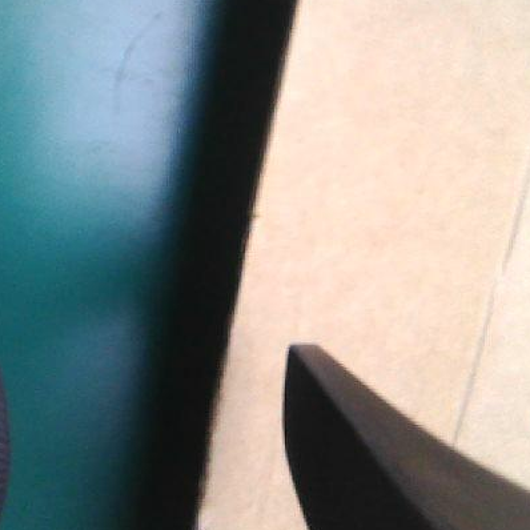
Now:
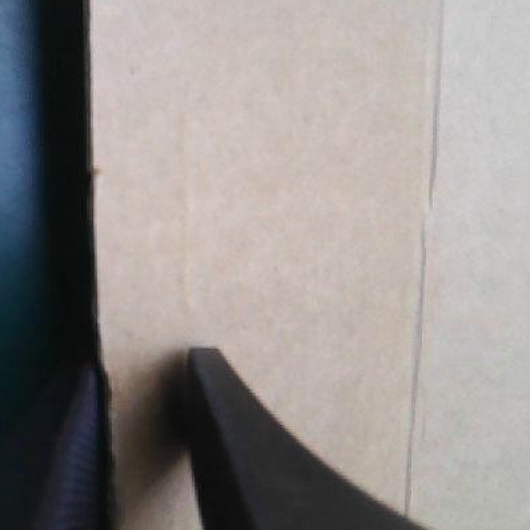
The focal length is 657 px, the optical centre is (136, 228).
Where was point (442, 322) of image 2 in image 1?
[497, 374]
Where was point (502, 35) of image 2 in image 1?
out of view
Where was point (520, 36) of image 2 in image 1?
out of view
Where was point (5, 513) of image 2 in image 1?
on the gripper
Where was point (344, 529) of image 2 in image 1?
on the gripper
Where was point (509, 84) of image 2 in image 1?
out of view
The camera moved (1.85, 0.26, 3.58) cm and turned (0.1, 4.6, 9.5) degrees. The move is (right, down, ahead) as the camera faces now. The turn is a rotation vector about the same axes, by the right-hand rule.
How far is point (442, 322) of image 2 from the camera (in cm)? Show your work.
In image 1: (497, 374)
Lens distortion: small
With the camera's turn undone = (497, 374) rotated by (-0.1, -4.6, -9.5) degrees = (450, 314)
Parallax in x = 450 - 442 = 8 px, too small to triangulate
Estimated depth: about 17.4 cm
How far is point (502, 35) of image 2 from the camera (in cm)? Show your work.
In image 1: out of view, so can't triangulate
Estimated depth: about 16.4 cm
